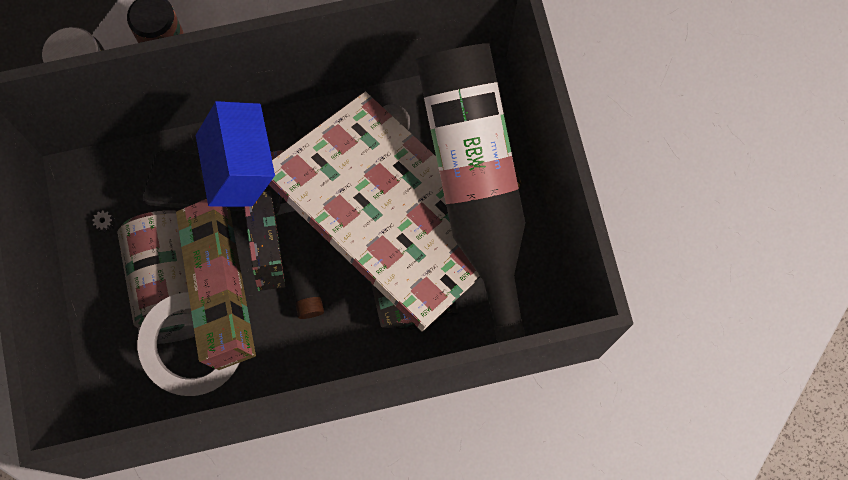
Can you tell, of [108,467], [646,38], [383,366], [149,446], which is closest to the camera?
[149,446]

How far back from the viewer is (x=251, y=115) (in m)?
1.187

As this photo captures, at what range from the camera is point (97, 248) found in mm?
1370

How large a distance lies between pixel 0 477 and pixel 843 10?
1658mm

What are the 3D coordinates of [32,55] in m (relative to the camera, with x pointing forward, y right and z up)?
(1.900, -0.640, 0.301)

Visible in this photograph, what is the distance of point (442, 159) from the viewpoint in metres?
1.171

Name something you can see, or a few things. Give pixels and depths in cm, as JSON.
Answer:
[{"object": "jar", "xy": [155, 270], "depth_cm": 127.6}]

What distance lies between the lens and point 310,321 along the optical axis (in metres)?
1.350

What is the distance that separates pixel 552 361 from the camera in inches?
49.93

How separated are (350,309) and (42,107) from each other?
40.9 centimetres

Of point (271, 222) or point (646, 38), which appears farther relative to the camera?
point (646, 38)

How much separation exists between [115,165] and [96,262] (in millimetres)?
121

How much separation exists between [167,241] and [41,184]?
0.192 meters

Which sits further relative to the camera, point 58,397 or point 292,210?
point 292,210

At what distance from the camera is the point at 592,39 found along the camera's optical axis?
56.93 inches

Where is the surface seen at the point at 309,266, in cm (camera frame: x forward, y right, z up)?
(132.3, -13.0, -3.0)

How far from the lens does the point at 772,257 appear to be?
137.7 centimetres

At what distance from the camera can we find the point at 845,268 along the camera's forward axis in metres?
1.375
